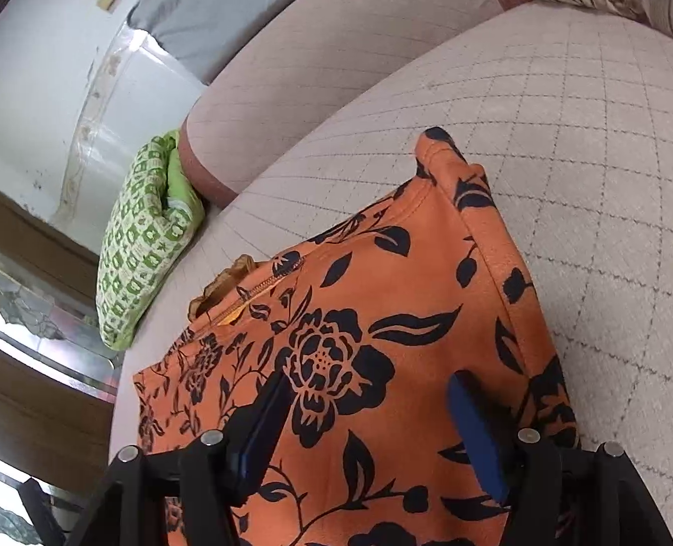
**Question:** Find the depth of the spot at pixel (249, 342). Roughly is fine.
**Answer:** 21 cm

**Question:** Find the depth of the spot at pixel (408, 185). Roughly is fine.
**Answer:** 17 cm

**Question:** Find the depth of the spot at pixel (269, 372). Roughly is fine.
**Answer:** 18 cm

**Question:** Find the depth of the spot at pixel (498, 330). Roughly is fine.
**Answer:** 9 cm

